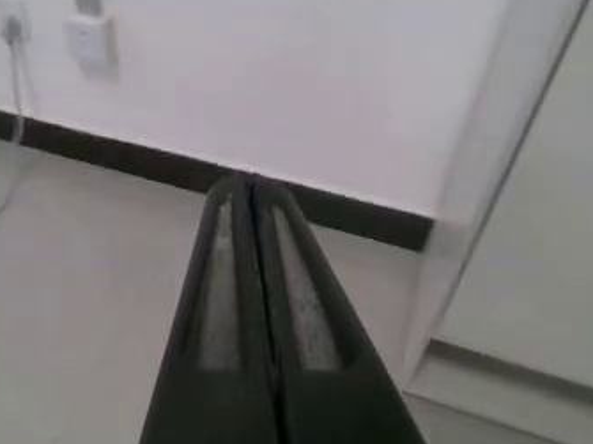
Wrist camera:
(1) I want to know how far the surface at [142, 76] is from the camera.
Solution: 30.0 in.
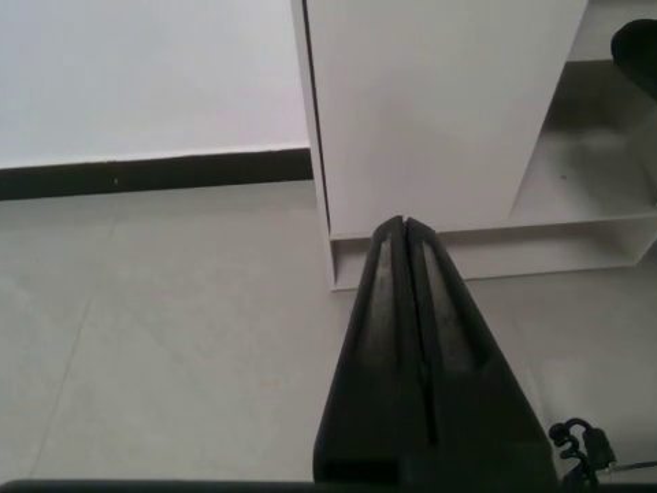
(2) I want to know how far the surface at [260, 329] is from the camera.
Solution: 23.2 in.
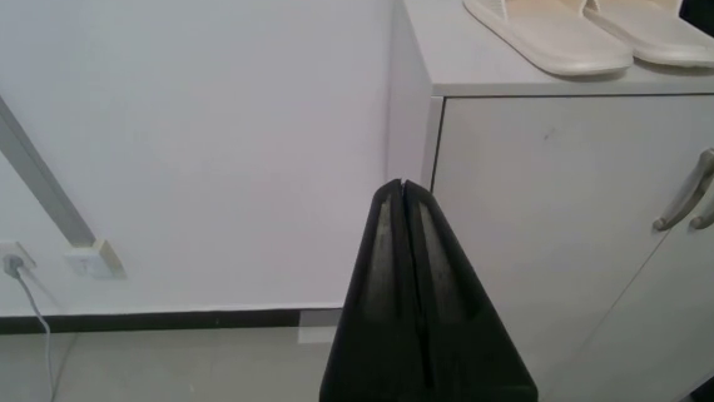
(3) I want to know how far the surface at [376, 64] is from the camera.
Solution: 19.5 in.
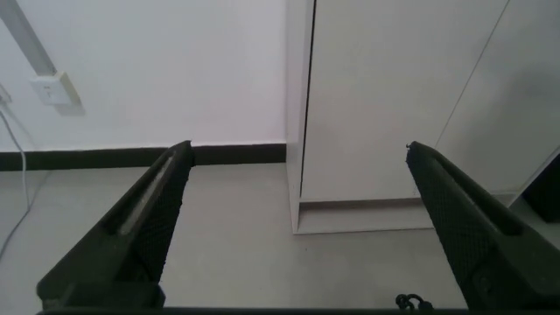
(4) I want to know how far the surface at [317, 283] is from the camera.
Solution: 21.1 in.
